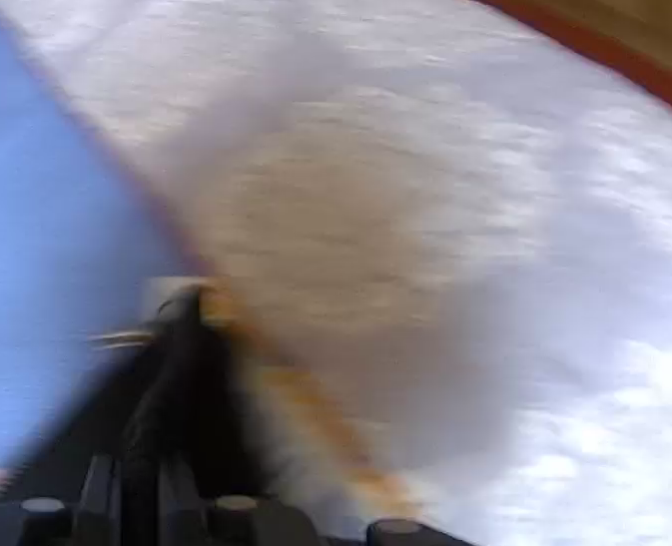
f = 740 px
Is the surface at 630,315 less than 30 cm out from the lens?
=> Yes.
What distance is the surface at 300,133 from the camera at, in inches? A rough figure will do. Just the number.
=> 9
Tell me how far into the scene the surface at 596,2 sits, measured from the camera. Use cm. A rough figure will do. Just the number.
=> 88
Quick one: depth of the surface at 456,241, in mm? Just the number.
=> 191
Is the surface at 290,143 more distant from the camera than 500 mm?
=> No.
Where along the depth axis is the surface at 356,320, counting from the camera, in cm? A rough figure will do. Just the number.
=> 19
